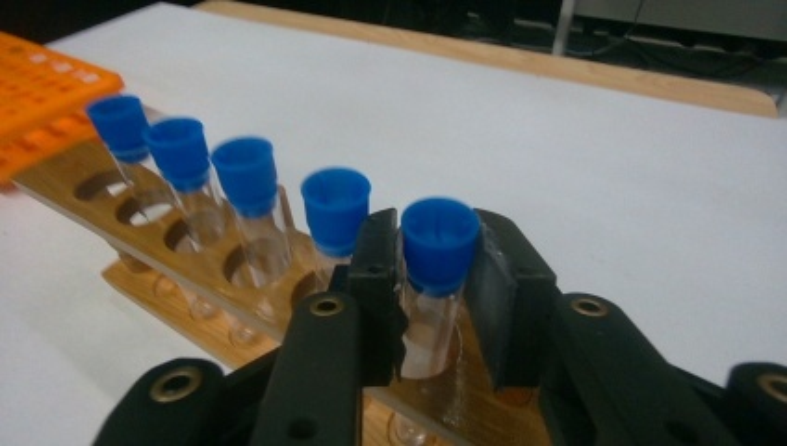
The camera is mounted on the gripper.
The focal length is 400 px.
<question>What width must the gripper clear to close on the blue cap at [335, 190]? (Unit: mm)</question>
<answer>I'd estimate 13 mm.</answer>
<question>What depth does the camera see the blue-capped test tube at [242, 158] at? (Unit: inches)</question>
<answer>The blue-capped test tube at [242, 158] sits about 4.4 in away.</answer>
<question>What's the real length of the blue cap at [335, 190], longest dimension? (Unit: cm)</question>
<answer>Roughly 1.9 cm.</answer>
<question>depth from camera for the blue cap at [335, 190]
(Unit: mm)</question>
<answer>Its depth is about 86 mm.</answer>
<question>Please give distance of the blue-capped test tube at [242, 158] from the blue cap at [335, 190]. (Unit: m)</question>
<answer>About 0.041 m apart.</answer>
